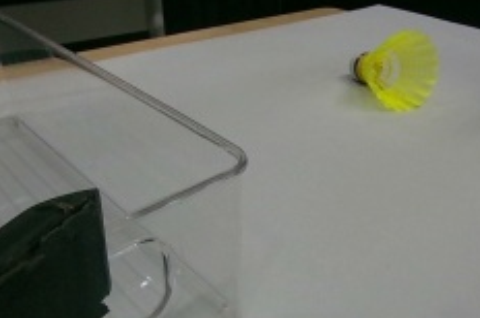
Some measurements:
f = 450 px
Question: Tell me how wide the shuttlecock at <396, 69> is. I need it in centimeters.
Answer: 6.3

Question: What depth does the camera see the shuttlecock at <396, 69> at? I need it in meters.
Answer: 0.384

